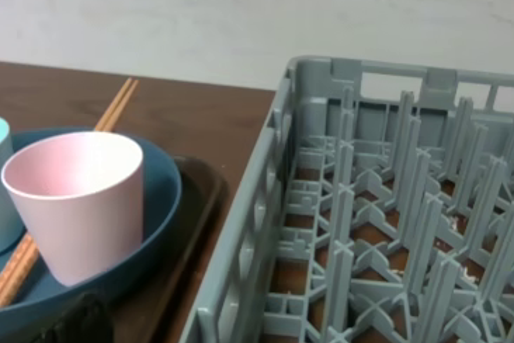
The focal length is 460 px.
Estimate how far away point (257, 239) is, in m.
0.266
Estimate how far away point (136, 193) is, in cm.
28.3
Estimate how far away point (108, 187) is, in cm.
25.6
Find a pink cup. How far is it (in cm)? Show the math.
Position in the image: (73, 177)
Edges: (56, 136), (120, 259)
Span in the image = √((120 - 56)² + (259 - 136)²) = 139 px
True span ≈ 9.2 cm
Distance from the camera = focal length × true span / span in the image = 460 × 9.2 / 139 = 30.4 cm
